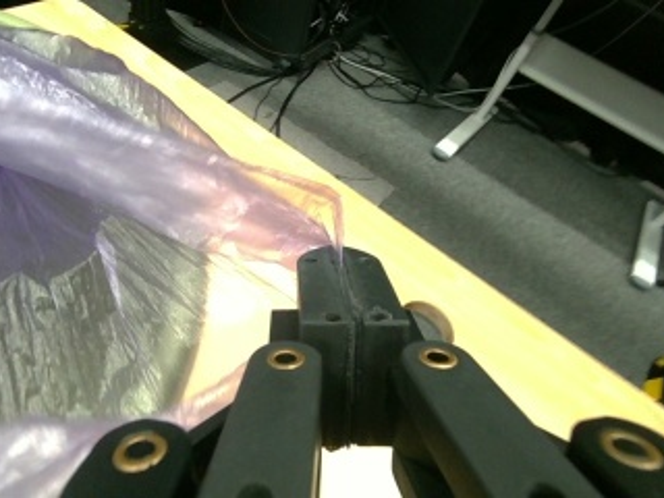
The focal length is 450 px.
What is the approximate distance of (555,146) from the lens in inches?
74.62

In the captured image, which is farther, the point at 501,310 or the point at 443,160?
the point at 443,160

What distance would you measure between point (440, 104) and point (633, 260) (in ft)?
2.88

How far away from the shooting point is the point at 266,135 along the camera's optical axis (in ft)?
1.50

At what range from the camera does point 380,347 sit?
0.256ft

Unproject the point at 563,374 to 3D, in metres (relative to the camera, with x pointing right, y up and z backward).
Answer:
(0.190, -0.104, -0.388)

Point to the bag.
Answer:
(13, 208)

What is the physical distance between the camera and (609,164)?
186.7 centimetres

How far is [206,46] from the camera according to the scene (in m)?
1.59

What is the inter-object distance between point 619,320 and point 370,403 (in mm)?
1570

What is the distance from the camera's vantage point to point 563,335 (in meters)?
1.30

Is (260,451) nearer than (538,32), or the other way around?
(260,451)

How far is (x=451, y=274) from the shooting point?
0.42 m

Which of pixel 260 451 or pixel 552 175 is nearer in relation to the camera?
pixel 260 451

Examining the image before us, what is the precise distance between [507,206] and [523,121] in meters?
0.54

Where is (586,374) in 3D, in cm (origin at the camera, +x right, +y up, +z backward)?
(21.2, -10.6, -39.5)

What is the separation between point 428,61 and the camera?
5.371 ft

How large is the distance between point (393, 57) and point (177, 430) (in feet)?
6.78
